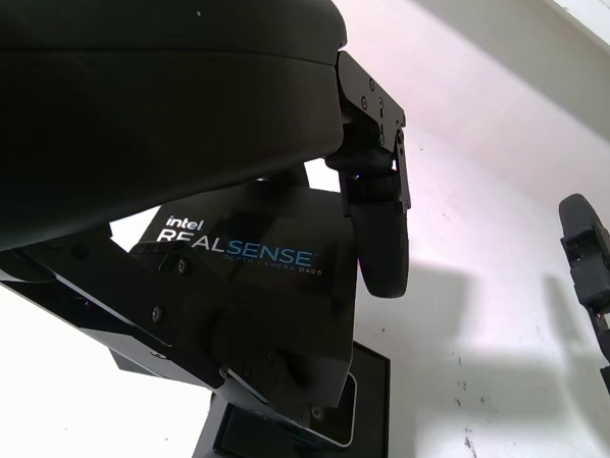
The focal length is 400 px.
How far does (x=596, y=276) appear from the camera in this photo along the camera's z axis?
8.89 inches

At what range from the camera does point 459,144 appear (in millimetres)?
694

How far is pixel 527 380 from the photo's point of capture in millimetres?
407

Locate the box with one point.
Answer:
(368, 424)

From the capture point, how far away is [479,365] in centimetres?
38.8

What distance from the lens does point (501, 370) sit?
398mm
